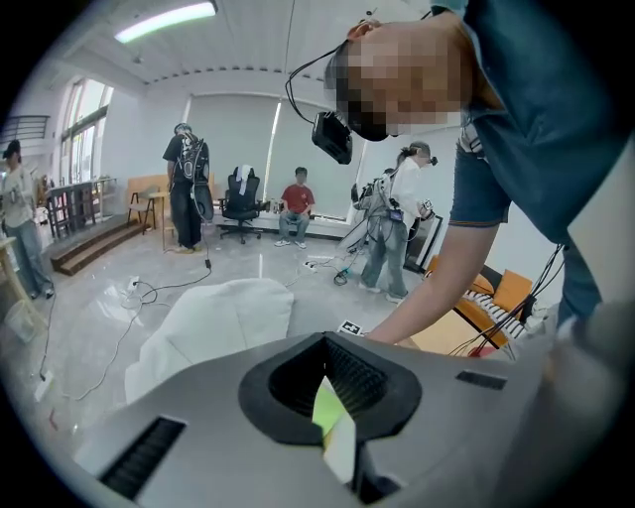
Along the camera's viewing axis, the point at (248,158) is 214.7 cm out.
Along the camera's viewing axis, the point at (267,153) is 219.1 cm out.
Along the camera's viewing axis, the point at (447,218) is 182.4 cm out.
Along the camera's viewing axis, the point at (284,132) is 207.2 cm out.
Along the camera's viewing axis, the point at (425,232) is 210.9 cm out.
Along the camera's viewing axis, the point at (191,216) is 137.1 cm out.
